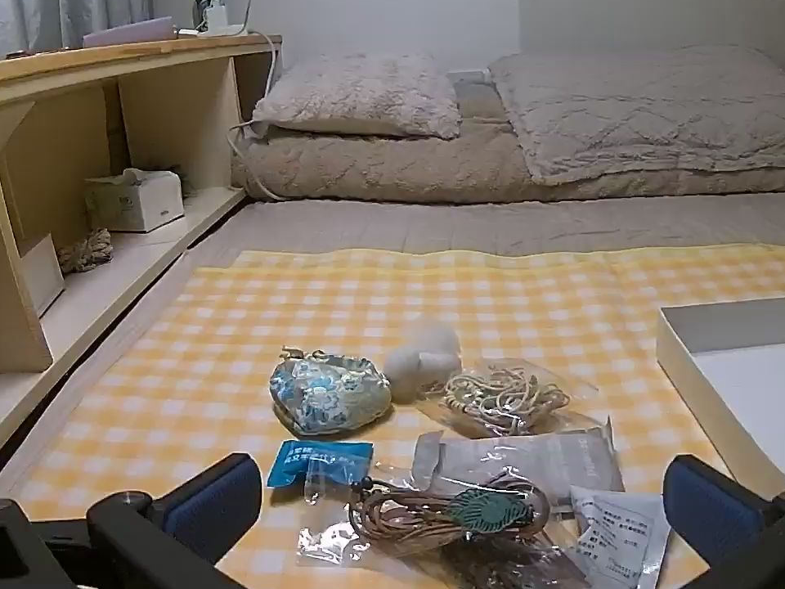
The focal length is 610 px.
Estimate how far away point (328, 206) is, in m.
1.04
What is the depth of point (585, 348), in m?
0.59
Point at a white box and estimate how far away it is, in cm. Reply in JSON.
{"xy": [134, 202], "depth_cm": 83.4}
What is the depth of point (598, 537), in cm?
32.7
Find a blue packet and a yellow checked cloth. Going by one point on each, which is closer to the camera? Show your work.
Blue packet: pixel (347, 464), depth ≈ 39.7 cm
Yellow checked cloth: pixel (184, 401), depth ≈ 47.9 cm
Compare the depths: 39.7 < 47.9
Answer: blue packet
